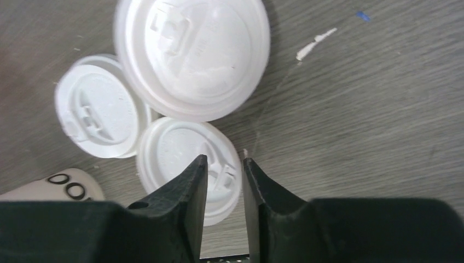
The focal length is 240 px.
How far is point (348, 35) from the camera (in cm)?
13.6
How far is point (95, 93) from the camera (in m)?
0.185
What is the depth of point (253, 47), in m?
0.131
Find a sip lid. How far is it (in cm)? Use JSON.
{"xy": [105, 116], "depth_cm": 19.1}
